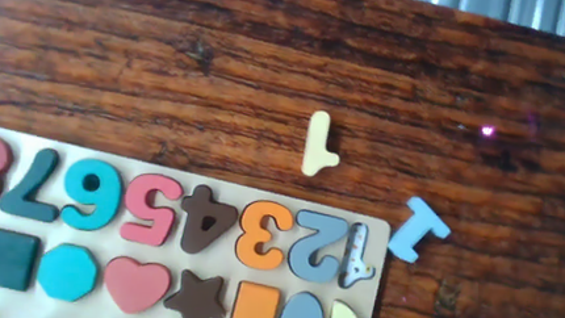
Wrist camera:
How far apart, point to point, are point (310, 238) and point (310, 71)?
(a) 25 centimetres (b) 3 centimetres (c) 6 centimetres (d) 12 centimetres
d
What's the camera depth reading for point (310, 238)?
(a) 62 centimetres (b) 40 centimetres
b
Find the depth of point (310, 71).
(a) 25 centimetres (b) 42 centimetres (c) 15 centimetres (d) 71 centimetres
b
how far is point (393, 216) from point (312, 230) in real life
(a) 4 centimetres (b) 6 centimetres (c) 2 centimetres
b
what is distance of point (364, 200) to the camera
(a) 42 centimetres (b) 28 centimetres
a
